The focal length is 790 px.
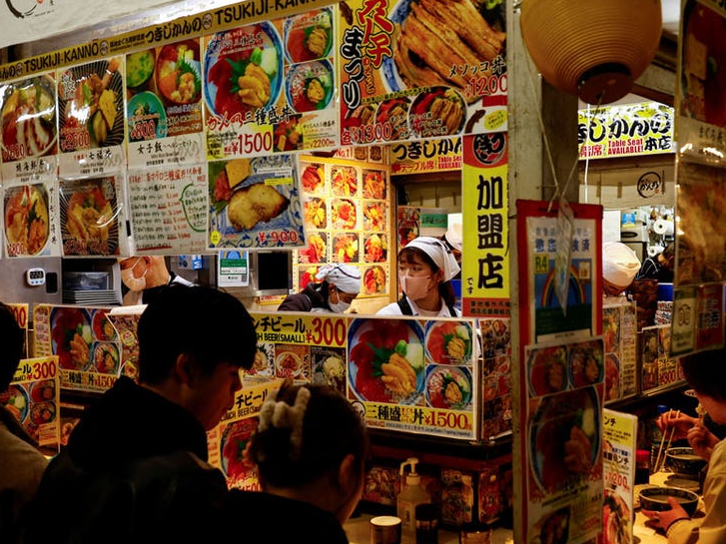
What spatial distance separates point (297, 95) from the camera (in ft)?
10.2

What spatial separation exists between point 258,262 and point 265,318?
472 centimetres

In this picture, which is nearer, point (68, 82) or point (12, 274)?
point (68, 82)

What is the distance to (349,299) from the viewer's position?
7290 millimetres

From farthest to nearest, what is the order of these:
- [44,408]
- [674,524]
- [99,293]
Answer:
1. [99,293]
2. [44,408]
3. [674,524]

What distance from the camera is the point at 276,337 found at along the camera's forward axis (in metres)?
3.76

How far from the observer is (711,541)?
8.11 ft

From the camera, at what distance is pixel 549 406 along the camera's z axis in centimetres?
207

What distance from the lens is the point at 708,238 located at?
2.47 metres

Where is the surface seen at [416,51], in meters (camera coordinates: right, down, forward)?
(0.19, -0.76, 2.71)

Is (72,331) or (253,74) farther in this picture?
(72,331)

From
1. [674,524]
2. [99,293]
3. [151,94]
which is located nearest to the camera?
[674,524]

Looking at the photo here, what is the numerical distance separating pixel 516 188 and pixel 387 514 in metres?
2.07

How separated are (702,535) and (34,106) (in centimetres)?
367

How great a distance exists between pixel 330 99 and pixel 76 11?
3.57ft

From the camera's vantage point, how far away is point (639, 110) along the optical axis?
7050 mm

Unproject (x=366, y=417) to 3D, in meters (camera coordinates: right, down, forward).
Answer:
(0.02, 0.65, 3.49)

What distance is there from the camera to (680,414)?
151 inches

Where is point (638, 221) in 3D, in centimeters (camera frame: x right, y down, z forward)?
(275, -51, 764)

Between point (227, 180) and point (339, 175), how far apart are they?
15.8 ft

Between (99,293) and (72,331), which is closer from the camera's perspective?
(72,331)

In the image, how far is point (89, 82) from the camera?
3889 mm

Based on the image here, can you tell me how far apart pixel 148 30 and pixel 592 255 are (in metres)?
2.36
